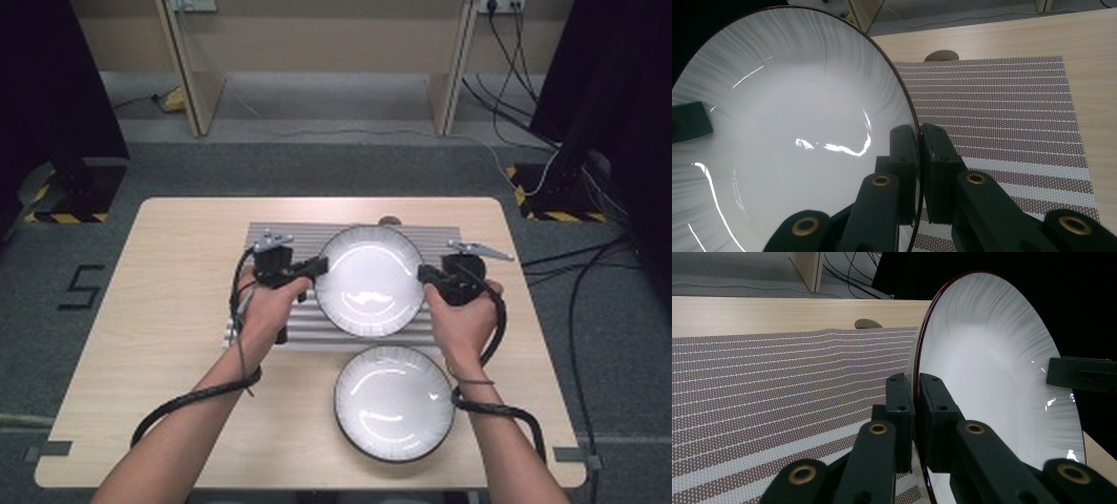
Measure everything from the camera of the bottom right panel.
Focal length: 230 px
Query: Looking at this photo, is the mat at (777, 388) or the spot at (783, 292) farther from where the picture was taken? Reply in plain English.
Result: When the mat at (777, 388) and the spot at (783, 292) are compared by camera distance, the farther is the spot at (783, 292).
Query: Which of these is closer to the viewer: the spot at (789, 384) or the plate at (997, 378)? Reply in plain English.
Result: Of the spot at (789, 384) and the plate at (997, 378), nearest the camera position is the plate at (997, 378).
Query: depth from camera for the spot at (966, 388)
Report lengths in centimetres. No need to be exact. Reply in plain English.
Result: Relative to the camera, the spot at (966, 388) sits at a depth of 17 centimetres.
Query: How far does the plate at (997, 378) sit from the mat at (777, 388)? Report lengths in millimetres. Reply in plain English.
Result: Measured in 3D, the distance from the mat at (777, 388) to the plate at (997, 378) is 211 millimetres.
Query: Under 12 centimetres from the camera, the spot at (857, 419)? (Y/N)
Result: N.
